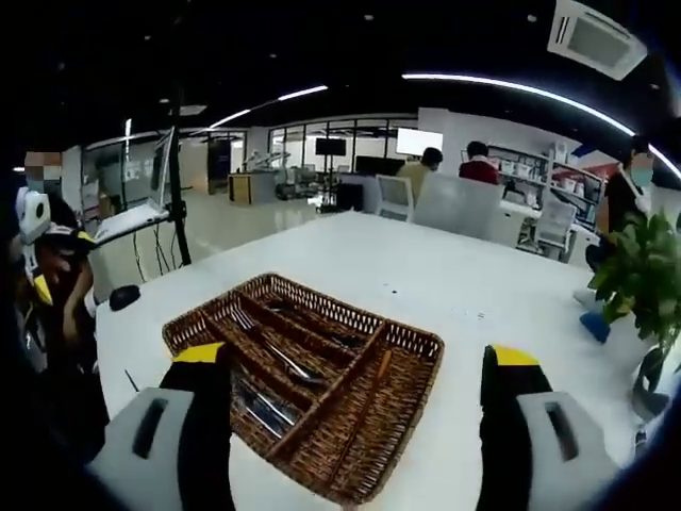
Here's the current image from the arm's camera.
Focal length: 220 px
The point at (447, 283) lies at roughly 21 inches from the camera.
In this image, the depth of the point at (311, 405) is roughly 8 inches.
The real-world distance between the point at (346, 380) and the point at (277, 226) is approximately 128 inches.
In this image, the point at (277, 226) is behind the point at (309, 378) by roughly 118 inches.
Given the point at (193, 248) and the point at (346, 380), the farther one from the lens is the point at (193, 248).
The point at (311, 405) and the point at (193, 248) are 114 inches apart.
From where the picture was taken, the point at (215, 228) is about 120 inches away.
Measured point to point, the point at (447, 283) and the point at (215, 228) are 137 inches apart.
